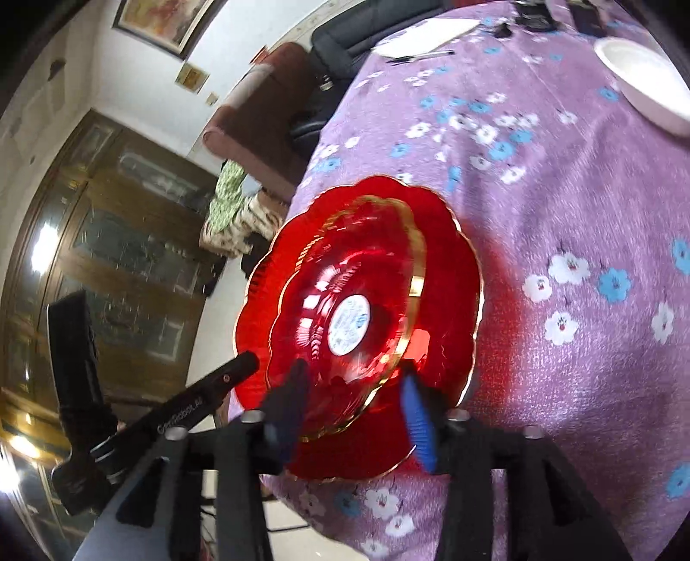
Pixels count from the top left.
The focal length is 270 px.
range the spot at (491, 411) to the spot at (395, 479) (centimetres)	6.8
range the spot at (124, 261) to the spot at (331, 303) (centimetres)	303.2
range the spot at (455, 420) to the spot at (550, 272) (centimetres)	10.4
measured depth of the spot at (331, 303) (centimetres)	19.7
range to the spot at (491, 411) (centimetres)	11.5
